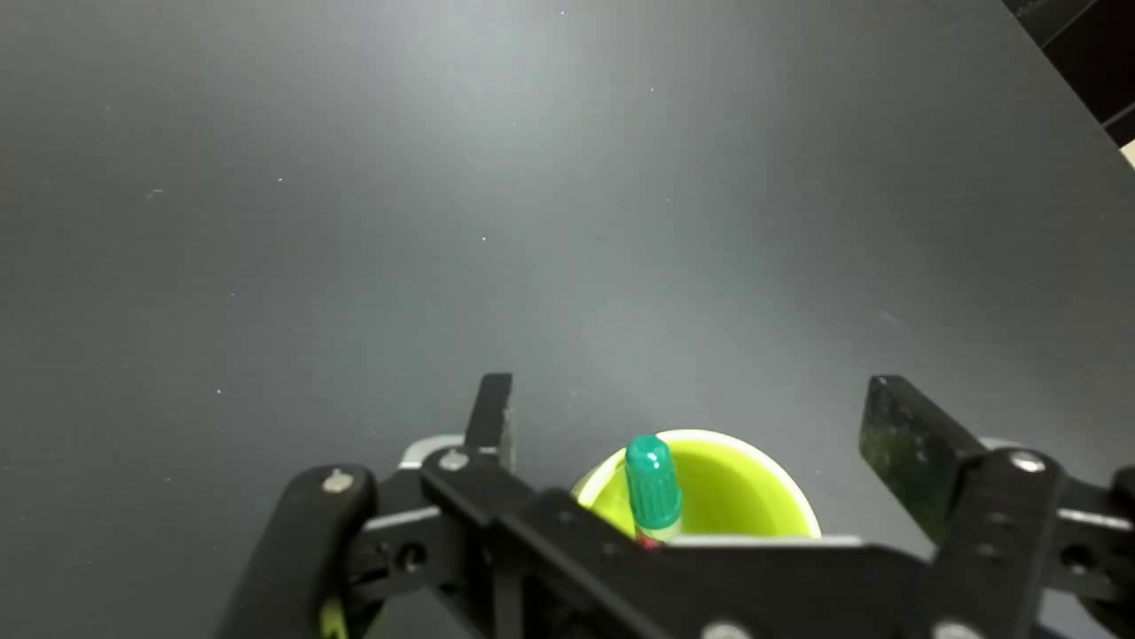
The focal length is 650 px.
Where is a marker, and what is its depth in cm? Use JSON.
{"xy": [652, 480], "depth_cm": 20.3}
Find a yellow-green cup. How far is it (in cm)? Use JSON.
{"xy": [742, 498], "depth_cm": 24.2}
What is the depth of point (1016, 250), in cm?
35.5
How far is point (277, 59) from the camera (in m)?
0.357
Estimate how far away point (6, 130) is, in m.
0.336
